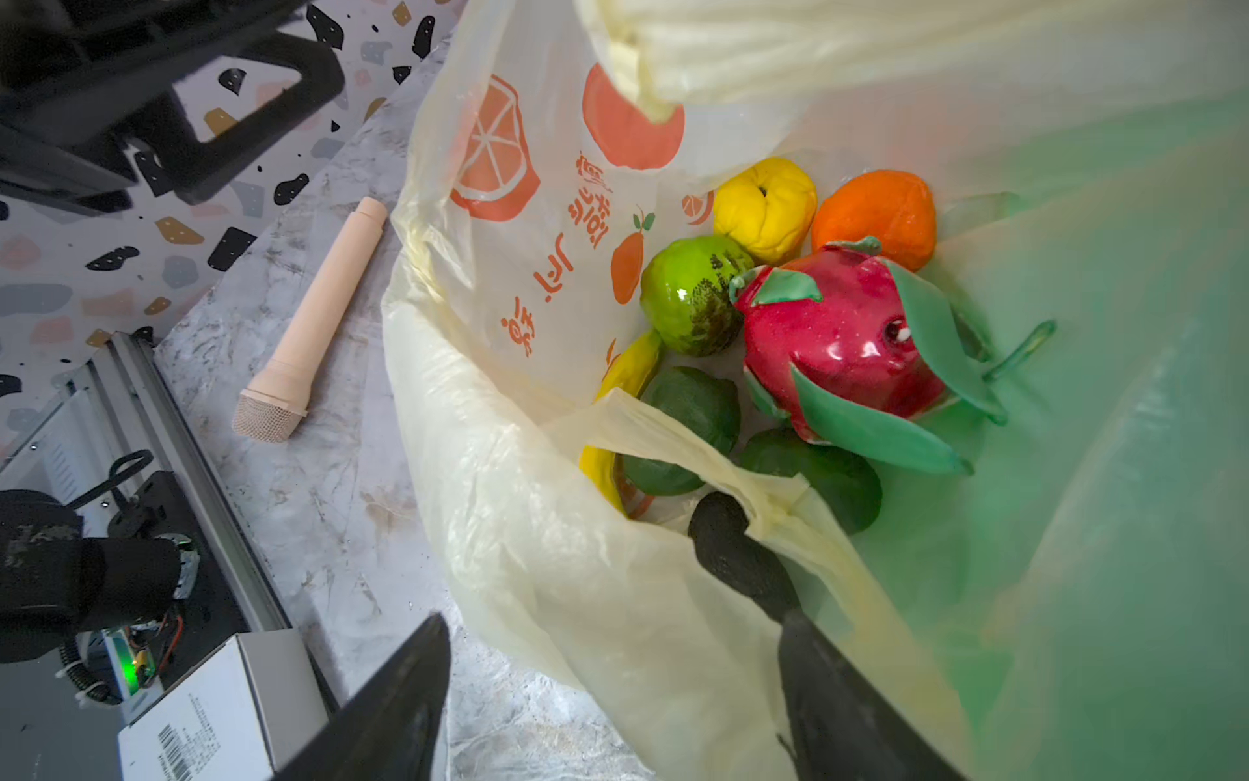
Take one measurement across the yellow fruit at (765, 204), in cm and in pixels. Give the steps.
Real size ≈ 6.0 cm
Endpoints: (729, 180), (806, 232)
Size in the image = √((806 − 729)² + (232 − 180)²) = 93 px
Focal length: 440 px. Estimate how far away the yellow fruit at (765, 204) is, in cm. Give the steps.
Distance = focal length × real size / size in the image = 440 × 6.0 / 93 = 28.4 cm
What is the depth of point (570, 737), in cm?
27.0
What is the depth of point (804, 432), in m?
0.227
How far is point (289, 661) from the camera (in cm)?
31.4
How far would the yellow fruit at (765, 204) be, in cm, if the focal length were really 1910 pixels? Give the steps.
Distance = focal length × real size / size in the image = 1910 × 6.0 / 93 = 123.2 cm
